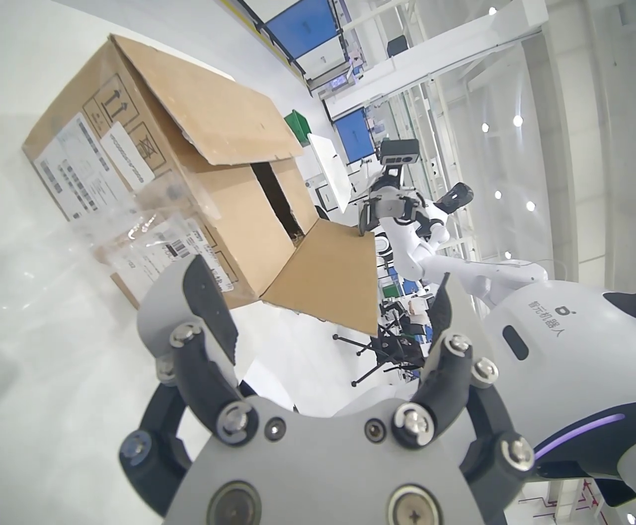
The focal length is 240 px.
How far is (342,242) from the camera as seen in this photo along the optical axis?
399mm

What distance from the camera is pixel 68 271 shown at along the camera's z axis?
0.723 feet

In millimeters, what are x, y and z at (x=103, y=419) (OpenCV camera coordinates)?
(-212, 150, 209)

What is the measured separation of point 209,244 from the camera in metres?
0.212

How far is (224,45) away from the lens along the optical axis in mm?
2064

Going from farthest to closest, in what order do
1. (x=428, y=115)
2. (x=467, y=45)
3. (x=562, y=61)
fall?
1. (x=428, y=115)
2. (x=467, y=45)
3. (x=562, y=61)

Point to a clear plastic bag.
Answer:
(149, 227)

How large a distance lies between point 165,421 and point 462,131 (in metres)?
6.534

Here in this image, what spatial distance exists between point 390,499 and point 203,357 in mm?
62

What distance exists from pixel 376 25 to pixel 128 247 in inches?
251.24

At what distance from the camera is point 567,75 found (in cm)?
310.8

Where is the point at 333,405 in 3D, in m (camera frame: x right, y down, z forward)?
(0.081, 1.275, 2.080)

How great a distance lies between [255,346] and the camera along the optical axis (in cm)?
42.6

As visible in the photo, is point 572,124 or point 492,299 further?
point 572,124

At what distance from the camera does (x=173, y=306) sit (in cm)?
8.5

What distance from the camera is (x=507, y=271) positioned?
517 millimetres

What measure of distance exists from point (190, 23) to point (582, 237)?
20.355 ft

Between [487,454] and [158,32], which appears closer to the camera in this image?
[487,454]
